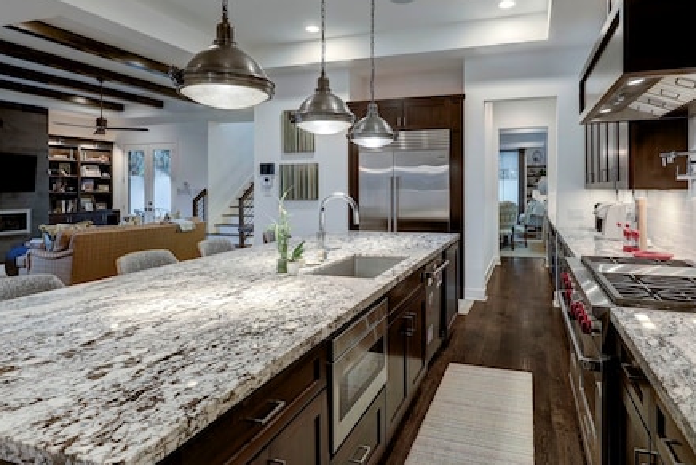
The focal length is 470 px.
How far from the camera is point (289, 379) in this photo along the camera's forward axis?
1316 mm

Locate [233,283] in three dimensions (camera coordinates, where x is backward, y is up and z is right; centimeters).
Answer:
(-219, -23, -52)

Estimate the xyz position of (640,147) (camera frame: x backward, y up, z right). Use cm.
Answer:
(-295, 54, 186)

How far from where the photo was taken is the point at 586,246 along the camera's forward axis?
3446mm

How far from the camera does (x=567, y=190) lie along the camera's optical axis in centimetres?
526

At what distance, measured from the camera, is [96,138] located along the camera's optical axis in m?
11.8

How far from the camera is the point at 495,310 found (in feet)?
16.8

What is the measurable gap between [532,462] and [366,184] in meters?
4.01

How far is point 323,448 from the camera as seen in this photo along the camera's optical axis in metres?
1.52

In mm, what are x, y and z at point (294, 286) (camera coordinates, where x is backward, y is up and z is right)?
(-2089, -233, -232)

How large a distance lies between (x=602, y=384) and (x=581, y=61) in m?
4.37

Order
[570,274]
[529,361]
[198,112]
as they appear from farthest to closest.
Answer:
[198,112] → [529,361] → [570,274]

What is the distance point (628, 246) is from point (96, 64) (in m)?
7.13

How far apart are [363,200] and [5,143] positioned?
23.6 ft

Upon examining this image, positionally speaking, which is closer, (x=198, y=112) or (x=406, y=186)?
(x=406, y=186)

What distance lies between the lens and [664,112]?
247 centimetres

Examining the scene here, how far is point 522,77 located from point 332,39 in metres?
2.25

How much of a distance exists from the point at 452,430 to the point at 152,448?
217cm

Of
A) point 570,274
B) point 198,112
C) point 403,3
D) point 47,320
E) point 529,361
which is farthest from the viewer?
point 198,112

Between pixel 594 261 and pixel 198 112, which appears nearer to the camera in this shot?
pixel 594 261

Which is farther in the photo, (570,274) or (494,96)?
(494,96)

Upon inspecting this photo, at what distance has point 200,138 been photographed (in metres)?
11.6

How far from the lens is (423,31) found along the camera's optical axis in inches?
202
